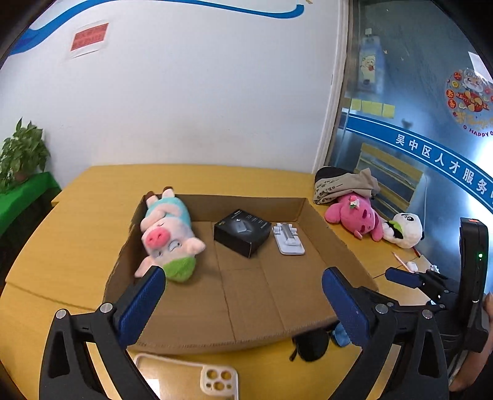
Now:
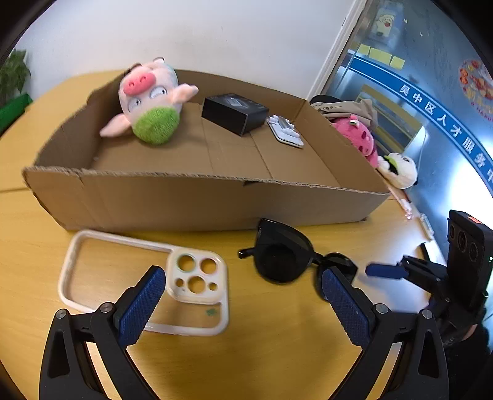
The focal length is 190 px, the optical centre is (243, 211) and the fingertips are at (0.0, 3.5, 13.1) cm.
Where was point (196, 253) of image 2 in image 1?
[218, 368]
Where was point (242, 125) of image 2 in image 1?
[248, 251]
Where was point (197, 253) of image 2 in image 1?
[219, 368]
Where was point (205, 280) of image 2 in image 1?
[224, 383]
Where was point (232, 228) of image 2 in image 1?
[245, 348]
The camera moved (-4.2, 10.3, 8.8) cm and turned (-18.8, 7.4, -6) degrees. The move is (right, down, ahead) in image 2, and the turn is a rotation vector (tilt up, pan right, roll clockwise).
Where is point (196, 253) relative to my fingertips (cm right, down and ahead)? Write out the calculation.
In image 1: (218, 368)
Lens distortion: too large to triangulate
Estimated depth ≈ 15.7 cm
Right of the camera ≈ -4.1 cm
Down from the camera ≈ 3.5 cm
From the fingertips = (right, down, depth) - fingertips = (-4.1, 3.5, 15.7) - (0.0, 3.5, 13.1) = (-4.1, 0.0, 2.6) cm
Between the fingers? no
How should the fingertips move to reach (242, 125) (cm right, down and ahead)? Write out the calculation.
In image 1: (248, 251)
Lens distortion: too large to triangulate
Estimated depth ≈ 31.3 cm
Right of the camera ≈ -0.2 cm
Down from the camera ≈ -15.5 cm
From the fingertips = (right, down, depth) - fingertips = (-0.2, -15.5, 31.3) - (0.0, 3.5, 13.1) = (-0.2, -19.0, 18.2) cm
Between the fingers? no
